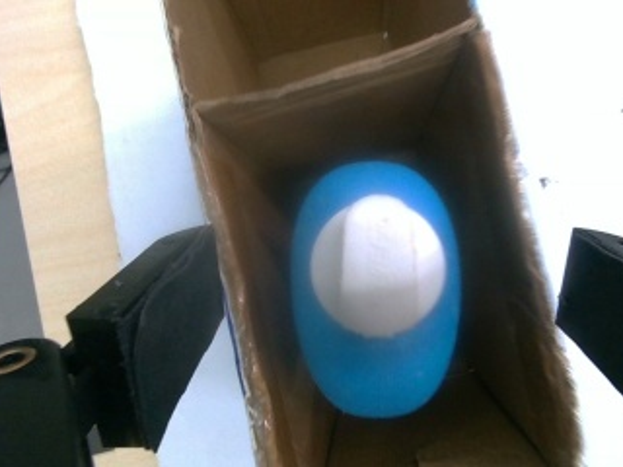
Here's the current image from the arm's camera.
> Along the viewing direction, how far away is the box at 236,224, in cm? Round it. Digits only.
15
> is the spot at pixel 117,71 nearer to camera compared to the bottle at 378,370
no
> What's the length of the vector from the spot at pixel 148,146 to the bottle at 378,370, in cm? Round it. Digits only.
27
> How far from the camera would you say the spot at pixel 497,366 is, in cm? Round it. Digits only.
17
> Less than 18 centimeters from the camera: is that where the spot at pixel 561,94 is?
no
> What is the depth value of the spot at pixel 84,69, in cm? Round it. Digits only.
35
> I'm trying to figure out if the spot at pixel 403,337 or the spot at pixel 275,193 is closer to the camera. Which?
spot at pixel 403,337
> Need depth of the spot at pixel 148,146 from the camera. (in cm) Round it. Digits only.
33
